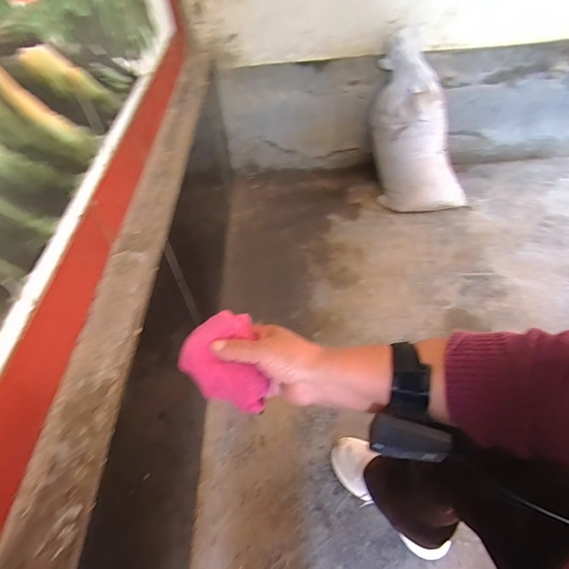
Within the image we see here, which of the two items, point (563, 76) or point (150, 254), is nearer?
point (150, 254)

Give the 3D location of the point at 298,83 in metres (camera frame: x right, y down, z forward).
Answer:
(0.043, -0.626, 1.126)

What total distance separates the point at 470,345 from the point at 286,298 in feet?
2.430

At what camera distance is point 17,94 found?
0.380m

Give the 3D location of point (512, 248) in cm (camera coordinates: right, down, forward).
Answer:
(68.6, -10.7, 109.0)

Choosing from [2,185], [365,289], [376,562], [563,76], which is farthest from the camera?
[563,76]

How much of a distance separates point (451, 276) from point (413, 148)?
421 millimetres

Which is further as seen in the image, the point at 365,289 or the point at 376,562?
the point at 365,289

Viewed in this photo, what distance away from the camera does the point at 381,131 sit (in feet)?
3.870

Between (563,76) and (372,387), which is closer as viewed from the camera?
(372,387)

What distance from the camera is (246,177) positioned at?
137.5 centimetres

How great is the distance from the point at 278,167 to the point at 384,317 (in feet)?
2.365

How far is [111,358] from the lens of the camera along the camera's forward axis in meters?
0.451

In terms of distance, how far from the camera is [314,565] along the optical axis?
2.147 ft

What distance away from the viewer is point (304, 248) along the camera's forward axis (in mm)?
1140

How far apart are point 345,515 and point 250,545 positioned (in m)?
0.188

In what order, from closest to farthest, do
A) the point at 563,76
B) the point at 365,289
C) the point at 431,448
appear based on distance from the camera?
the point at 431,448 < the point at 365,289 < the point at 563,76

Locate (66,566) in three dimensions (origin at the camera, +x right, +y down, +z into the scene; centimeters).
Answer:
(-19.3, 25.0, 31.9)

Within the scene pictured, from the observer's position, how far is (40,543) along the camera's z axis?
0.335 m

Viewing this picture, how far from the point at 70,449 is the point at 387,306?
0.804 metres

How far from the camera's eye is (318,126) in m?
1.250

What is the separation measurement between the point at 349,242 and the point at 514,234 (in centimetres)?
51.4

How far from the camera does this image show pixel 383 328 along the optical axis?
3.168 feet
